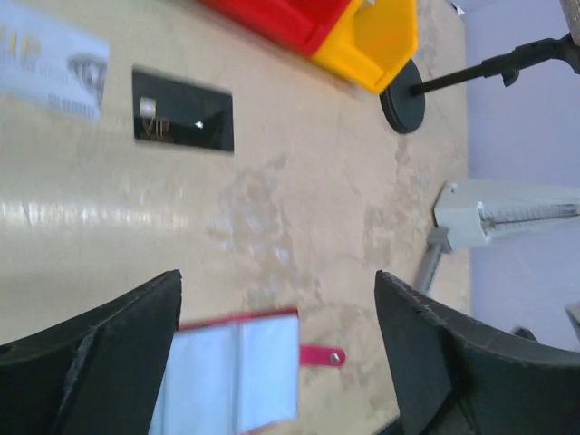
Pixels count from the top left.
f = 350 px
Input: How long do you think the dark card located at (176, 112) is (millimeters)? A rough figure will do. Just the number.
Output: 81
Input: I'm wondering whether the dark card located at (176, 112) is less wide than 20 millimetres. (Y/N)
Output: N
Input: Quick one: depth of the silvery-grey card located at (53, 63) (millimeters)? A rough figure will do. Just the number.
Output: 209
Input: What's the camera depth reading for the dark card located at (176, 112) (millimeters)? A rough figure will do. Just the number.
Output: 265
